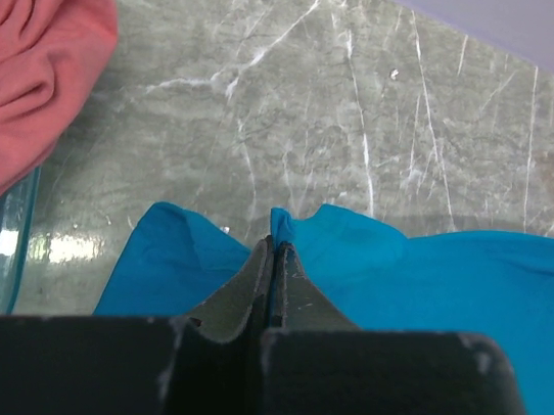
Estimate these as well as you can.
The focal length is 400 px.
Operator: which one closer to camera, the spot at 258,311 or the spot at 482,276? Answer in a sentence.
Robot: The spot at 258,311 sits closer.
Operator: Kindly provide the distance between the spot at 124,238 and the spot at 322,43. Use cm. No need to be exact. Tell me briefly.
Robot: 26cm
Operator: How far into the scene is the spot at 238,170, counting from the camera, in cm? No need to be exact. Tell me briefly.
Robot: Depth: 33cm.
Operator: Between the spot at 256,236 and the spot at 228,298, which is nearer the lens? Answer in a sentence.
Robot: The spot at 228,298 sits closer.
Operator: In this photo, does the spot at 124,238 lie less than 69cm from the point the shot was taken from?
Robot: yes
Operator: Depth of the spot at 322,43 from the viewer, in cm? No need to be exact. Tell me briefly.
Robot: Maybe 39cm.
